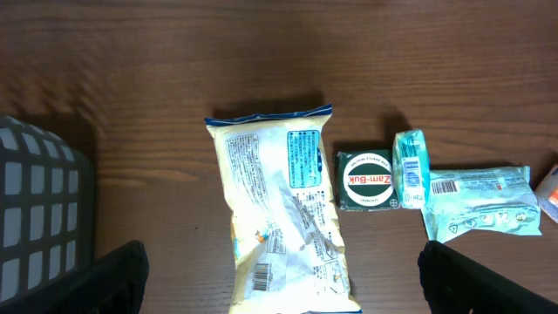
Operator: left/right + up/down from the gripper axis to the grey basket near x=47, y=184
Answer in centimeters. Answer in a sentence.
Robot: To center the grey basket near x=47, y=184 on the tool axis, the gripper moves 19.5 centimeters to the left and 5.1 centimeters down.
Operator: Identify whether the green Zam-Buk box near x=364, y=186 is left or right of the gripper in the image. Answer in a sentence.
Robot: Aligning the TCP with the green Zam-Buk box near x=364, y=186 requires a shift to the right.
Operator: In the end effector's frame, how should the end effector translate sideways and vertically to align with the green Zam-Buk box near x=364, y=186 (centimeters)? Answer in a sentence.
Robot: To line the gripper up with the green Zam-Buk box near x=364, y=186 in its own frame, it should move 8.8 centimeters to the right and 8.5 centimeters down.
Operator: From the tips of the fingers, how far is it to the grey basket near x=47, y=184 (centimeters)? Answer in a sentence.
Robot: The grey basket near x=47, y=184 lies roughly 23.9 centimeters from the fingertips.
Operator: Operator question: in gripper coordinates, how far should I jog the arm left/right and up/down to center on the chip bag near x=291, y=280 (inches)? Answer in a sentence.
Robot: To center the chip bag near x=291, y=280 on the tool axis, the gripper moves 0.4 inches to the right and 6.0 inches down.
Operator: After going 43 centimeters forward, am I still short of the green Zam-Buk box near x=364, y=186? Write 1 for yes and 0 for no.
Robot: 0
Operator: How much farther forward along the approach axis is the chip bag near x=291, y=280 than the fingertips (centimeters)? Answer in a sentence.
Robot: The along-axis distance from the fingertips to the chip bag near x=291, y=280 works out to 12.0 centimeters.
